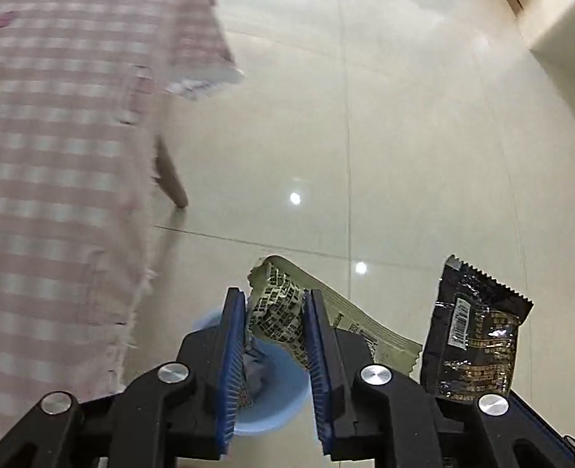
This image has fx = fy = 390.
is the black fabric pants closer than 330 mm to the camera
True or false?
Not found
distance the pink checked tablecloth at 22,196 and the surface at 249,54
Approximately 1203 mm
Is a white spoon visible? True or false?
False
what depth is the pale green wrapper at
Approximately 135 mm
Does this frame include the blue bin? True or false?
True
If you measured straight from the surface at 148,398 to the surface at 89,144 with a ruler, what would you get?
Approximately 211 mm
